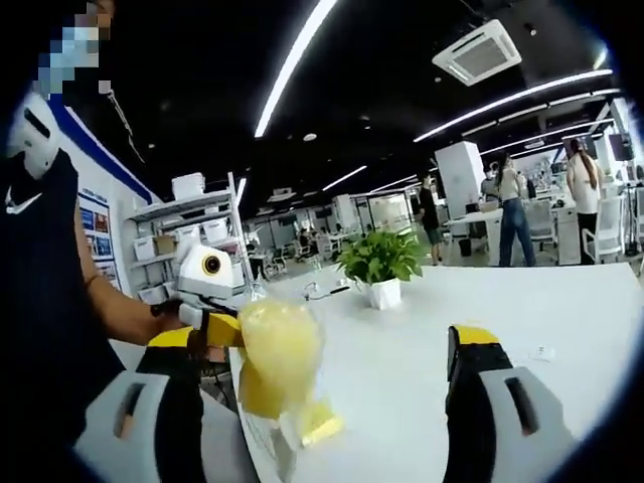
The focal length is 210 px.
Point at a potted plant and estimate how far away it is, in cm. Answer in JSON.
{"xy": [378, 261], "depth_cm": 73.7}
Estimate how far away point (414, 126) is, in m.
3.424
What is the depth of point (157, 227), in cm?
272.1
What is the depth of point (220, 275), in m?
0.240
